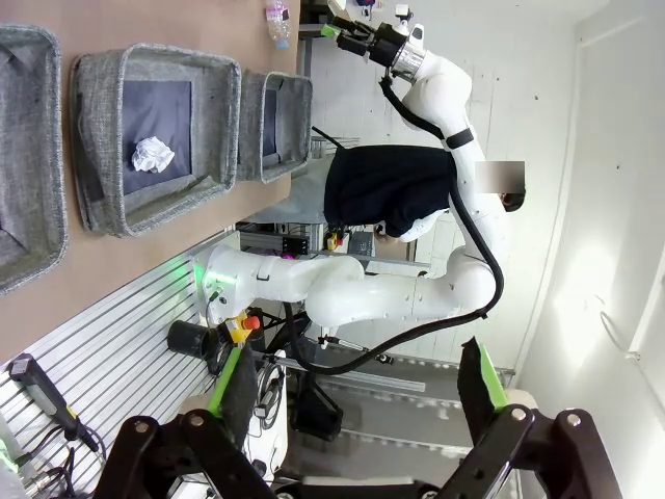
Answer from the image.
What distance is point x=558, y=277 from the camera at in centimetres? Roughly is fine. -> approximately 325 cm
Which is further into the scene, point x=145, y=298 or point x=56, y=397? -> point x=145, y=298
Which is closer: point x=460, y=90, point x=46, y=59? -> point x=46, y=59
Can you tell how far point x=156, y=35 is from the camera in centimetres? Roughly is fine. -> approximately 44 cm
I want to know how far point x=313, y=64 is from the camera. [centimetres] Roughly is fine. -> approximately 320 cm
